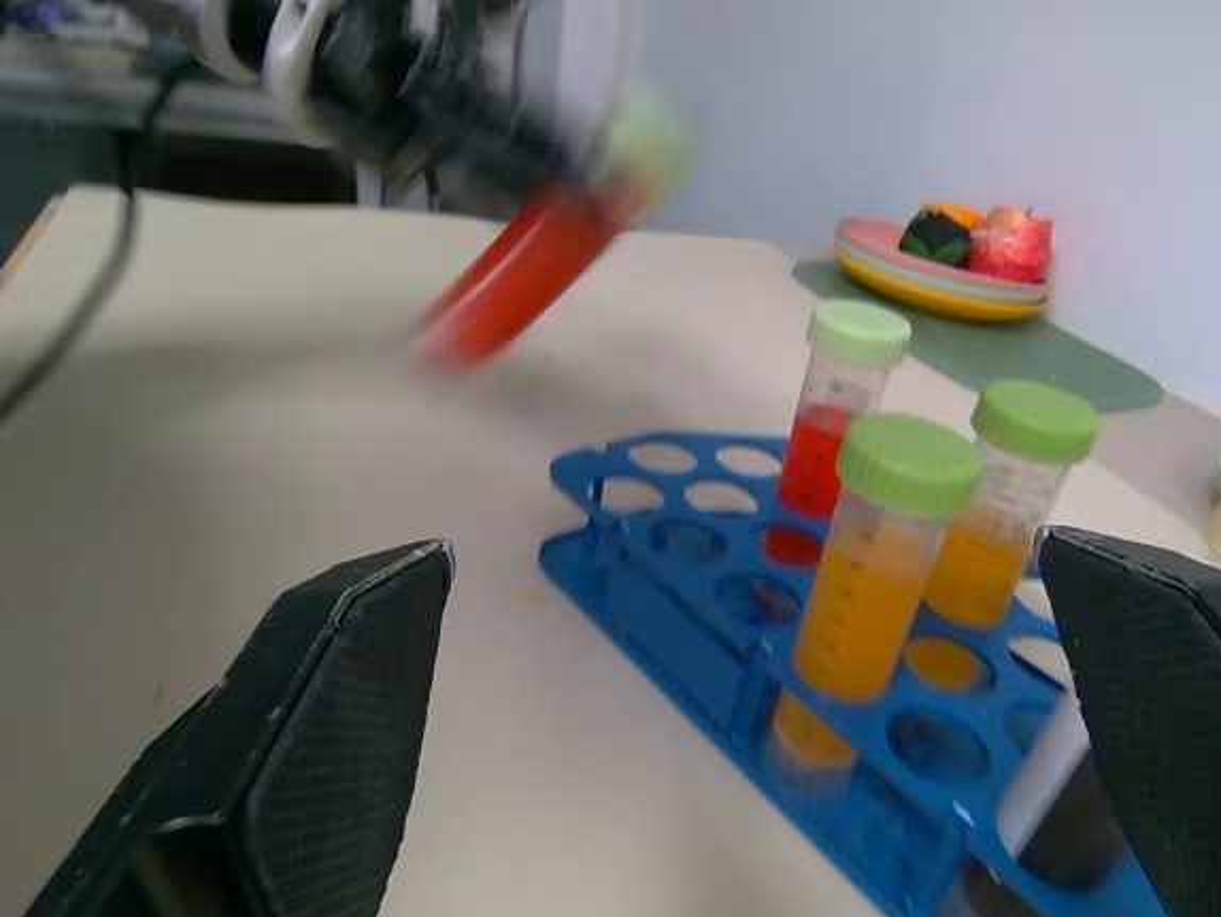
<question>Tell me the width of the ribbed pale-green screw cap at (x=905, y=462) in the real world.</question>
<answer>approx. 3.2 centimeters</answer>
